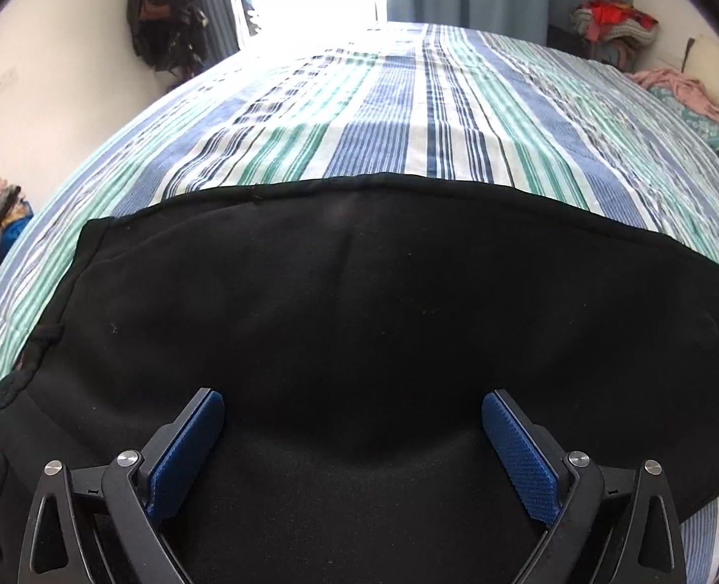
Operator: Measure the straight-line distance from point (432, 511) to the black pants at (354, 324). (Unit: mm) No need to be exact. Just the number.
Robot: 72
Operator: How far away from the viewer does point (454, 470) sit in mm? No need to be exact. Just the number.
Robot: 87
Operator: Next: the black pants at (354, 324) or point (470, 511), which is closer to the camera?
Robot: point (470, 511)
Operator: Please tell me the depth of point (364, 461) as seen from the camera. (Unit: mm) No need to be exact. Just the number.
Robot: 91
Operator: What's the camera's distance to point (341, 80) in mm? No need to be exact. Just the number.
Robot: 340
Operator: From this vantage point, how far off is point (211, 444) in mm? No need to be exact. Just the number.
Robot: 88
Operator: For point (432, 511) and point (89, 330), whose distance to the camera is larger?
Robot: point (89, 330)
